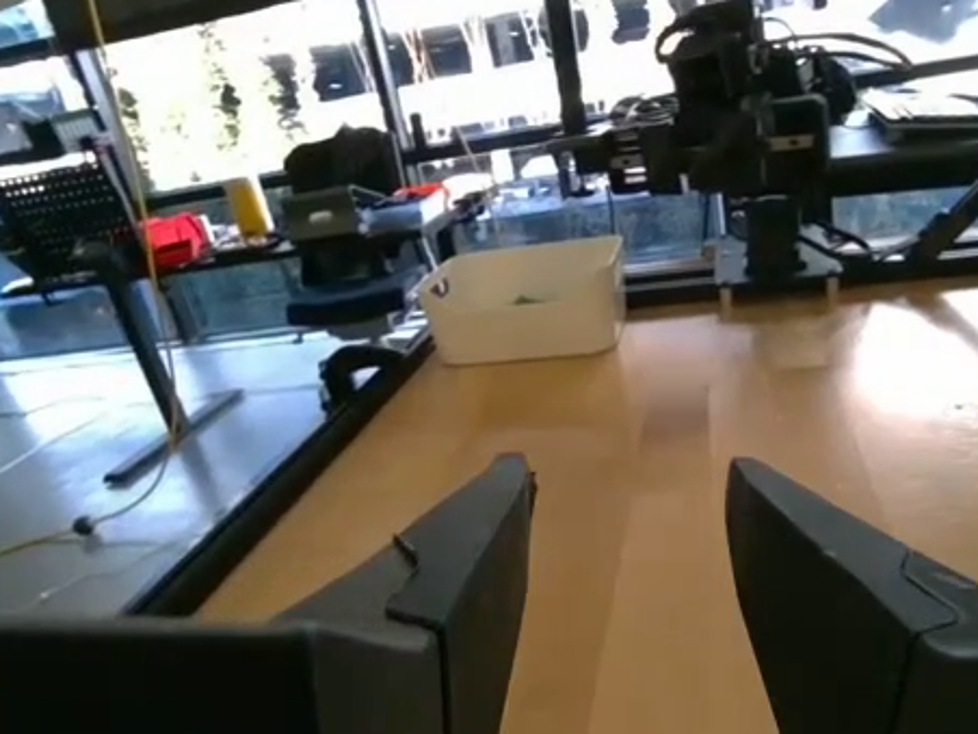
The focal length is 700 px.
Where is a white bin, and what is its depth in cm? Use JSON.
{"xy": [533, 325], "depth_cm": 67.5}
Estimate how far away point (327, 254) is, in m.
2.260
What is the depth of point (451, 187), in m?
2.224
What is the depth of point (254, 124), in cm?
351.9
